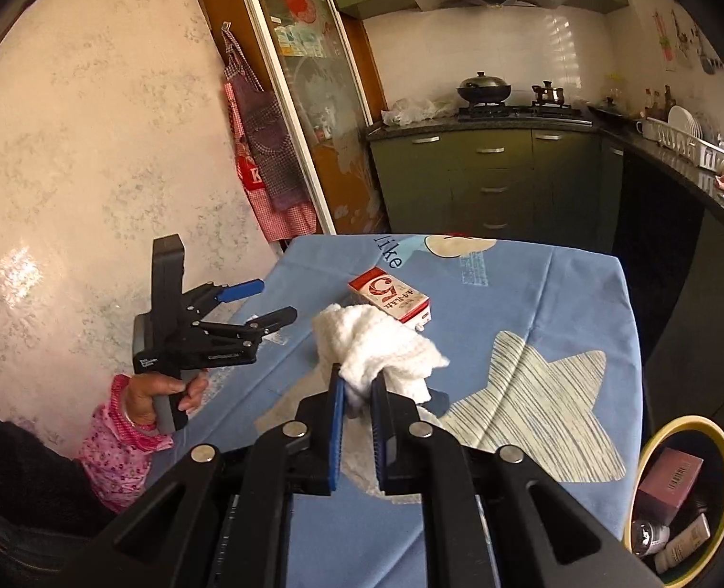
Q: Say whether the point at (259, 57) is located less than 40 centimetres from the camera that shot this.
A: No
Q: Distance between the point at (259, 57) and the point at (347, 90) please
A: approx 60.2 centimetres
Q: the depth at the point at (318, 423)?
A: Estimated at 8.0 centimetres.
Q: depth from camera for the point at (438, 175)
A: About 145.2 centimetres.
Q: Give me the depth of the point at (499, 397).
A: 25.8 centimetres, roughly.
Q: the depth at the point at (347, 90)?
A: Estimated at 130.2 centimetres.
